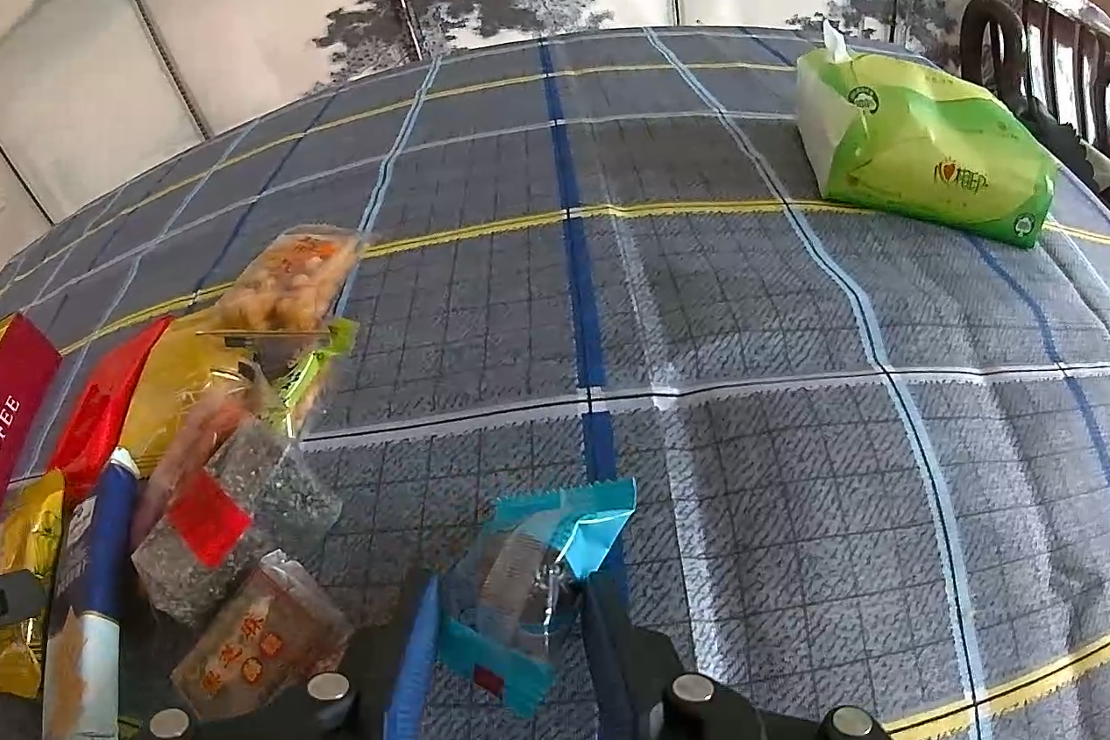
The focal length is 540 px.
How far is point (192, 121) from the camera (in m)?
0.84
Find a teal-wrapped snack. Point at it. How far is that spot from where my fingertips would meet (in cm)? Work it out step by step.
Where the fingertips would meet: pixel (512, 590), depth ≈ 12.9 cm
Teal-wrapped snack: pixel (515, 588), depth ≈ 10.6 cm
Forward = object depth - fingertip depth = 10.6 - 12.9 = -2.3 cm
Right of the fingertips ≈ 0.1 cm
Down from the fingertips ≈ -0.7 cm
Distance = sqrt(forward^2 + right^2 + down^2) = sqrt((-2.3)^2 + 0.1^2 + (-0.7)^2) = 2.4 cm
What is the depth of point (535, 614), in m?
0.10
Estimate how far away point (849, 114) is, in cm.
17.2
